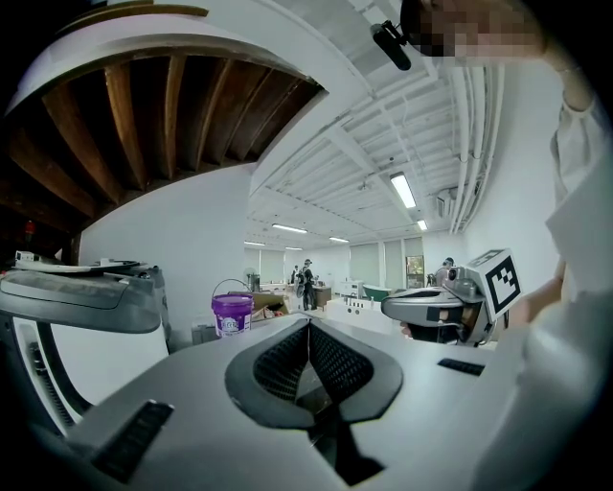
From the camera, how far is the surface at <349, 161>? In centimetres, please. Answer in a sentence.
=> The surface at <349, 161> is at a depth of 187.4 centimetres.
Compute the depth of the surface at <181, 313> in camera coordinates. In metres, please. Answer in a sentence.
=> The camera sees the surface at <181, 313> at a depth of 1.108 metres.
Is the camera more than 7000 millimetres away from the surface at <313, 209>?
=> no
